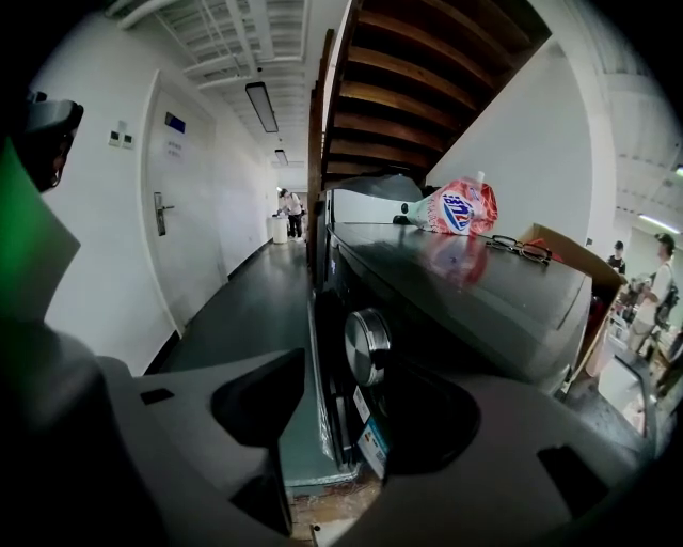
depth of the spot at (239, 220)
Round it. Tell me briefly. About 8 feet from the camera.
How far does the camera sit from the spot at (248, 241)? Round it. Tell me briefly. Maybe 9 feet.
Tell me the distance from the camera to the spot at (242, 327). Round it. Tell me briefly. About 4 feet.
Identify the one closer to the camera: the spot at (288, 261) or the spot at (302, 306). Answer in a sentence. The spot at (302, 306) is closer to the camera.
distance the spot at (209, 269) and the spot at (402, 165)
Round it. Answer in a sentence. It's about 8 feet.
